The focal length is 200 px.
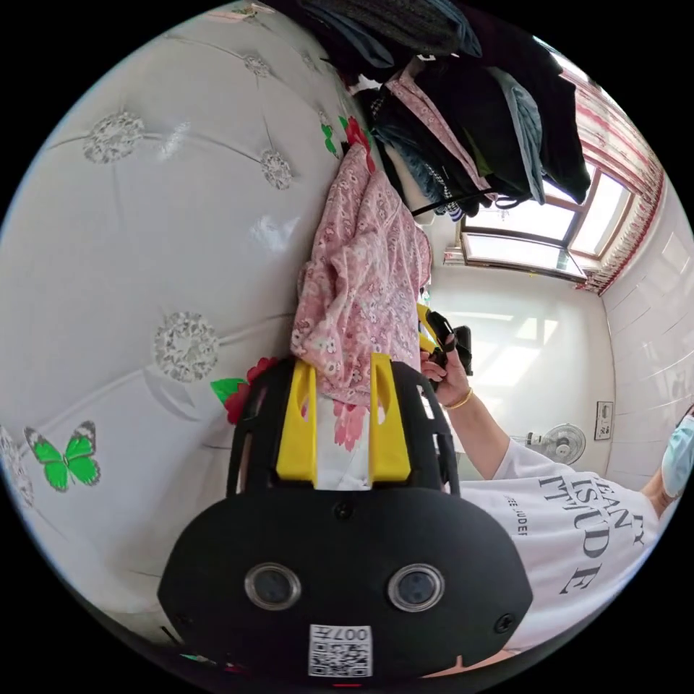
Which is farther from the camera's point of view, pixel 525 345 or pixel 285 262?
pixel 525 345

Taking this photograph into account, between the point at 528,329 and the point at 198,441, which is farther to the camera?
the point at 528,329

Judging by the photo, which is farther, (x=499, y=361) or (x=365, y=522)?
(x=499, y=361)

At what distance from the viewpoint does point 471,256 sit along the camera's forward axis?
1.860 metres

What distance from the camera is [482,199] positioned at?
0.383 m

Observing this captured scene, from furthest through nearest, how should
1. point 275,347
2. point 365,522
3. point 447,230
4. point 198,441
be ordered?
point 447,230, point 275,347, point 198,441, point 365,522

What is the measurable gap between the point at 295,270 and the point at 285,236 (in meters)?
0.030

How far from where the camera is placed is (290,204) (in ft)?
0.467

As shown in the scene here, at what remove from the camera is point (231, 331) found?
0.375ft

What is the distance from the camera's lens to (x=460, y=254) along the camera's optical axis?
6.628ft

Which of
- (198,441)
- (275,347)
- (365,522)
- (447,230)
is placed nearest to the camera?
(365,522)

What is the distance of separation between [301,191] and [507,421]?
106.76 inches

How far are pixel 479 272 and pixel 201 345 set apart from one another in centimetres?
298.5

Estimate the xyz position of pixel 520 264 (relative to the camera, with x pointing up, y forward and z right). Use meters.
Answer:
(1.047, 1.768, 2.019)

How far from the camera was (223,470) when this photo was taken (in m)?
0.103

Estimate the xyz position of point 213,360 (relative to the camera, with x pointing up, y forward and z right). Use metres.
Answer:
(-0.004, 0.103, -0.080)

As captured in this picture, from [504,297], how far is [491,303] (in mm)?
204

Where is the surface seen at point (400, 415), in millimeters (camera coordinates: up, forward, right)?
(-26, 81, 21)

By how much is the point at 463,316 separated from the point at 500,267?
763 millimetres

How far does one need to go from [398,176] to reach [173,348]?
2.144 feet

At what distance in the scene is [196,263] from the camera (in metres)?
0.086

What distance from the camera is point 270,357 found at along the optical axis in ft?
0.485

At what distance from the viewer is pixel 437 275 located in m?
2.480
